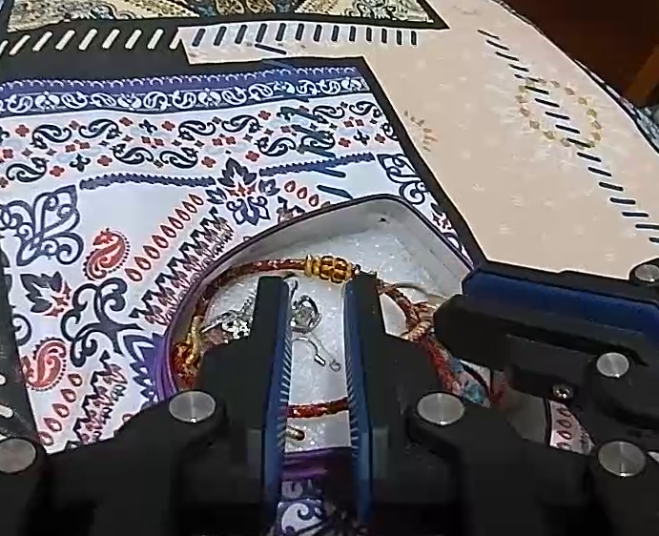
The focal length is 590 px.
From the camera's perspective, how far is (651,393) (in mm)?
97

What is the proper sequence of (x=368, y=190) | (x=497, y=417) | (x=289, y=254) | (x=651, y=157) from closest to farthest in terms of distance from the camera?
(x=497, y=417) < (x=289, y=254) < (x=368, y=190) < (x=651, y=157)

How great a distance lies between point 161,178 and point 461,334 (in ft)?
0.386

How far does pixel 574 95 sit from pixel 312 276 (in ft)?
0.742

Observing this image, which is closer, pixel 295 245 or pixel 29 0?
pixel 295 245

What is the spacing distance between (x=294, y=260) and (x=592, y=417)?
3.85 inches

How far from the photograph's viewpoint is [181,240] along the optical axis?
18.9 centimetres

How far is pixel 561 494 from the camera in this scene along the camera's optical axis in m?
0.073

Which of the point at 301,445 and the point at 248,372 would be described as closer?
the point at 248,372

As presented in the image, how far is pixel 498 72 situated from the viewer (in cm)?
30.5

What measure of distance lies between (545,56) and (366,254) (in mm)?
231

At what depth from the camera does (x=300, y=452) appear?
12.9cm

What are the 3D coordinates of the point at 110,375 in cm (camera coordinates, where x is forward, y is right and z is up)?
(16.0, -6.2, -3.3)

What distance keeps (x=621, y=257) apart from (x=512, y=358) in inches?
5.90

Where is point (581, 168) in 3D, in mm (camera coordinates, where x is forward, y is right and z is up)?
(277, 129, 47)

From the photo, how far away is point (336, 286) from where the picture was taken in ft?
0.564

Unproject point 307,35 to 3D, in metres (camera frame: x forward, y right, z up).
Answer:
(0.269, -0.011, 0.112)

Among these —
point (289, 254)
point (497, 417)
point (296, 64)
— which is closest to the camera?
point (497, 417)

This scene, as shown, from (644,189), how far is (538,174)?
0.228ft

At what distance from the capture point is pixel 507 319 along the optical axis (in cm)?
13.3

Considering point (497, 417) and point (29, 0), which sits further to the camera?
point (29, 0)

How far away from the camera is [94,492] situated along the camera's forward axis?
0.071 metres

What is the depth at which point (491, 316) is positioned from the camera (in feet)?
0.447
